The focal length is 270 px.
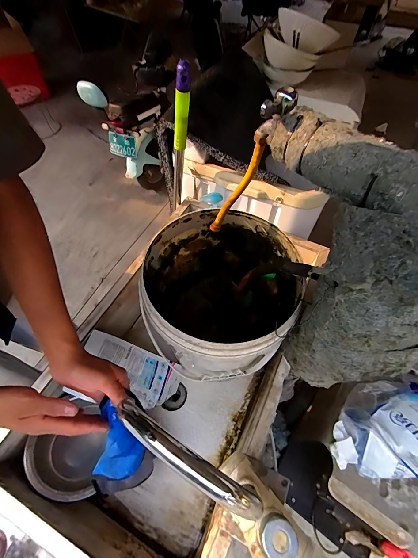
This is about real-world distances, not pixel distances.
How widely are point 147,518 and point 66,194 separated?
1907mm

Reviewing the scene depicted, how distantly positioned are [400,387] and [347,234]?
767 millimetres

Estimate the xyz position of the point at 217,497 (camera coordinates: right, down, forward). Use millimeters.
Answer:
(7, 189, 230)

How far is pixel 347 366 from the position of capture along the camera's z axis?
1.221ft

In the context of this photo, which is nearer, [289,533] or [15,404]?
[289,533]

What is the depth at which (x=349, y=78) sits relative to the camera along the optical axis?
93.3 cm

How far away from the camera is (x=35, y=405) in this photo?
349 mm

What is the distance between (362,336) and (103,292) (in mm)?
1385

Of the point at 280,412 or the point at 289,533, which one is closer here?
the point at 289,533

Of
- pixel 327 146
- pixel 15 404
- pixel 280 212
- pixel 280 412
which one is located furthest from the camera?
pixel 280 412

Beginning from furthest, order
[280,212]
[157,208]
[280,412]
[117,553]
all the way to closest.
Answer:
1. [157,208]
2. [280,412]
3. [280,212]
4. [117,553]

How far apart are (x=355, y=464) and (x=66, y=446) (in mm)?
728

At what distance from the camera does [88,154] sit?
2113 millimetres

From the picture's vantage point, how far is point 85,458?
24.16 inches

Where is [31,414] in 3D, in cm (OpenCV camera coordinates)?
(-23.2, 17.7, 34.7)

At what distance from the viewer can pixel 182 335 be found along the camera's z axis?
0.41m

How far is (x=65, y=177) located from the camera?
6.376ft

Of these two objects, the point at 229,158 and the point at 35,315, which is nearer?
the point at 35,315

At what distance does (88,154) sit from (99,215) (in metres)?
0.70

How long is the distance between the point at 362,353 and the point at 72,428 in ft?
1.33

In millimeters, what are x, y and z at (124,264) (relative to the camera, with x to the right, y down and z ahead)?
(-495, -84, 1565)

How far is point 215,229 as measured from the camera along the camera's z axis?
54.7 centimetres

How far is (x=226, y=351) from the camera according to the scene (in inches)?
16.63
